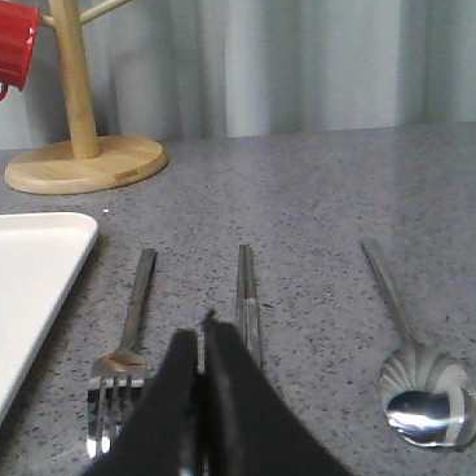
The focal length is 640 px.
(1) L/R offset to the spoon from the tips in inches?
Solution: right: 3.5
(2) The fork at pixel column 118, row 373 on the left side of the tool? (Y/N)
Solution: Y
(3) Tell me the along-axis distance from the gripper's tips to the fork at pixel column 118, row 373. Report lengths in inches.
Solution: 4.9
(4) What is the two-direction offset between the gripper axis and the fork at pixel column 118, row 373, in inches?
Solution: left: 1.4, down: 3.5
